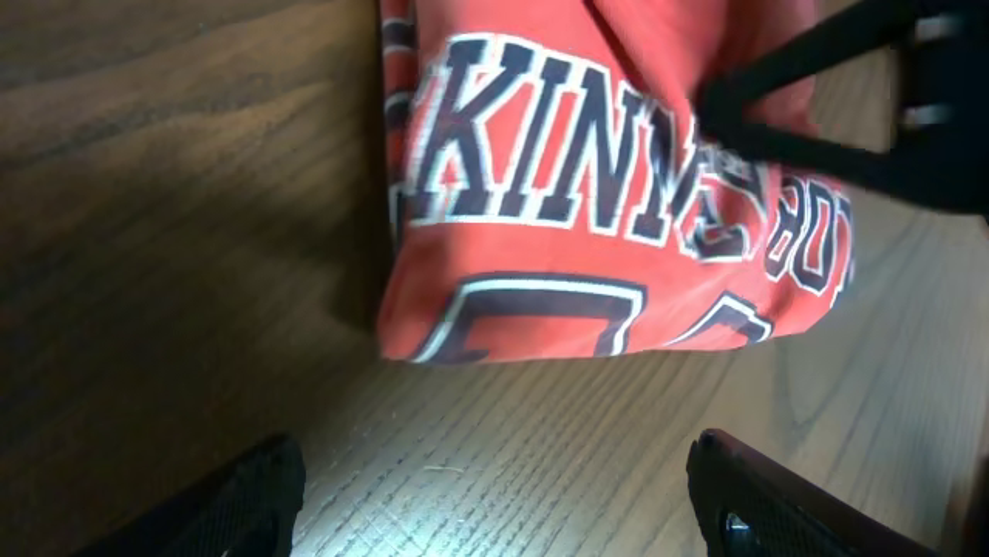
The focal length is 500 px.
[INFO] offset to the shirt located at (x=601, y=201), gripper frame (inches; positive means left and down and forward): (-1.1, -1.2, 2.4)
